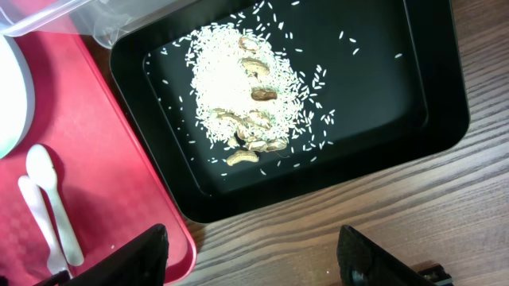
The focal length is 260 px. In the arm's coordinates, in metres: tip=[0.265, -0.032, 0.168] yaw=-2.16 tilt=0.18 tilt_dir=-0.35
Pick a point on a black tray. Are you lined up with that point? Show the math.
Black tray: pixel (324, 181)
Spot straight below the gripper: (260, 133)
Offset right in the image: about 0.062 m
Offset up in the image: about -0.040 m
Image right, in the arm's axes = (cos(yaw), sin(yaw)) = (cos(-2.16), sin(-2.16)) = (-0.556, -0.831)
Image up, in the arm's axes = (-sin(yaw), cos(yaw)) = (0.831, -0.556)
Move = offset right * image right + offset up * image up = 0.062 * (-0.556, -0.831) + (-0.040) * (0.831, -0.556) = (-0.068, -0.029) m
Target = tip + move = (0.265, -0.032) + (-0.068, -0.029) = (0.197, -0.061) m
Length of the move = sqrt((-0.068)^2 + (-0.029)^2) = 0.074 m
Lined up (within 0.02 m)? 0.074 >= 0.02, so no
